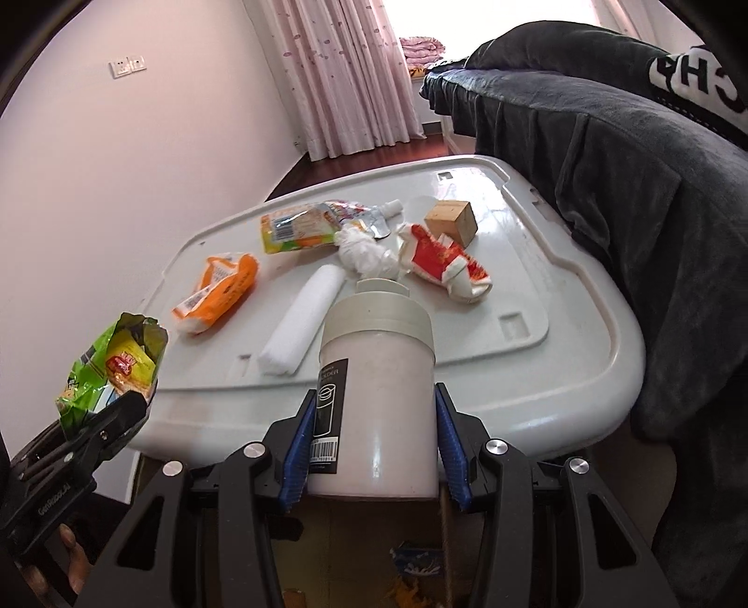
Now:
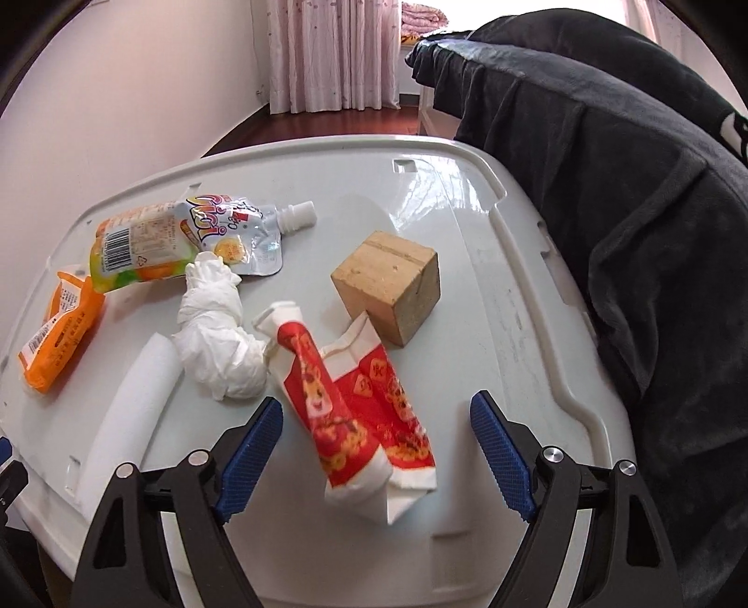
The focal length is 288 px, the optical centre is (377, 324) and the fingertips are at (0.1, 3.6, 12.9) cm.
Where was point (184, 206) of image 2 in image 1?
[324, 204]
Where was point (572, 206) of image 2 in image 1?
[549, 175]
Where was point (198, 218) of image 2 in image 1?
[335, 210]
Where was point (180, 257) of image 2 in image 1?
[325, 233]
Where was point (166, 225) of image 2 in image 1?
[315, 214]
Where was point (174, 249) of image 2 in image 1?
[321, 228]
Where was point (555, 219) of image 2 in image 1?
[541, 185]
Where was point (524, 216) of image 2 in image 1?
[521, 187]
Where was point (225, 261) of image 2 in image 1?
[359, 229]
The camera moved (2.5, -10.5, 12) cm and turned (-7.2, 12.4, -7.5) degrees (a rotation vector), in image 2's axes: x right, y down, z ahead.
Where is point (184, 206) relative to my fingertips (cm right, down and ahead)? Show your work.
Same point in image 1: (324, 204)
Lens distortion: too large to triangulate
Depth by eye: about 14.4 cm
Right of the camera: about -12.5 cm
Down from the camera: about -7.7 cm
Offset = (right, down, depth) - fingertips = (-12.5, -7.7, 14.4) - (0.1, 3.6, 12.9) = (-12.6, -11.3, 1.5) cm
Between the fingers? no
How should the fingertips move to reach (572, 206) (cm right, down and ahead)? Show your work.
Same point in image 1: (549, 175)
Lens distortion: too large to triangulate
Depth by eye: about 16.9 cm
Right of the camera: about 14.9 cm
Down from the camera: about -9.0 cm
Offset = (right, down, depth) - fingertips = (14.9, -9.0, 16.9) - (0.1, 3.6, 12.9) = (14.8, -12.6, 4.0) cm
Between the fingers? no
